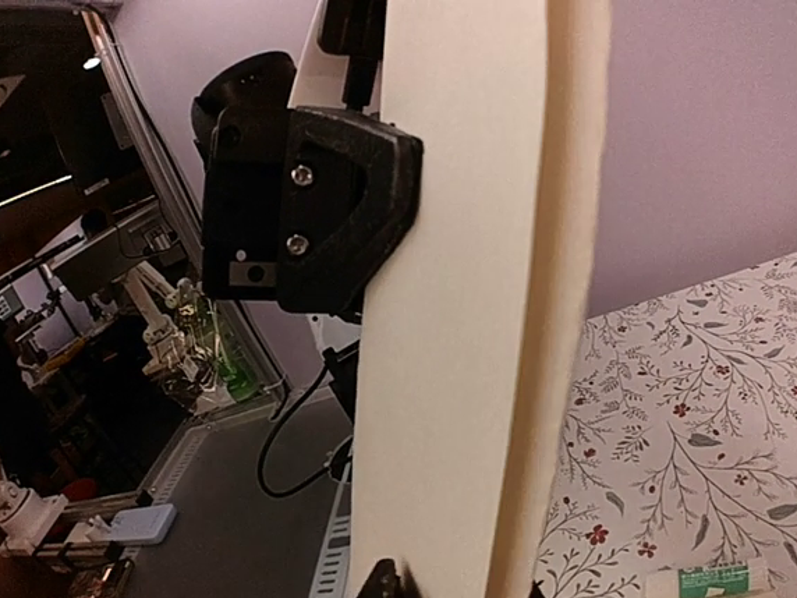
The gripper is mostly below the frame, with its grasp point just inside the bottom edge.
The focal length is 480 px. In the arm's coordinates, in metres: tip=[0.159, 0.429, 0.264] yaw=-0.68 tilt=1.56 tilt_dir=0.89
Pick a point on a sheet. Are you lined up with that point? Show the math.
Sheet: at (725, 431)
Spot straight below the gripper: (447, 574)
Error right in the picture ≈ 0.188 m
Error up in the picture ≈ 0.243 m
Picture right, in the arm's axes = (cos(yaw), sin(yaw)) = (cos(-0.68), sin(-0.68)) = (0.778, -0.629)
Picture up, in the arm's axes = (-sin(yaw), cos(yaw)) = (0.629, 0.778)
Move = error right × picture right + error up × picture up = 0.188 × (0.778, -0.629) + 0.243 × (0.629, 0.778) = (0.299, 0.071) m
Target = tip + move = (0.159, 0.429) + (0.299, 0.071) = (0.458, 0.500) m
Length of the move = √(0.299² + 0.071²) = 0.307 m
Lined up (within 0.02 m)? 0.307 ≥ 0.02, so no
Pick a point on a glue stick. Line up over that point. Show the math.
Glue stick: at (691, 584)
Spot straight below the gripper: (447, 574)
Error right in the picture ≈ 0.092 m
Error up in the picture ≈ 0.099 m (measured in the arm's xy plane; from this camera angle, the point appears below the landing spot)
Picture right, in the arm's axes = (cos(yaw), sin(yaw)) = (cos(-0.68), sin(-0.68)) = (0.778, -0.629)
Picture up, in the arm's axes = (-sin(yaw), cos(yaw)) = (0.629, 0.778)
Move = error right × picture right + error up × picture up = 0.092 × (0.778, -0.629) + 0.099 × (0.629, 0.778) = (0.134, 0.019) m
Target = tip + move = (0.159, 0.429) + (0.134, 0.019) = (0.293, 0.448) m
Length of the move = √(0.134² + 0.019²) = 0.135 m
Lined up already (within 0.02 m)? 0.135 ≥ 0.02, so no
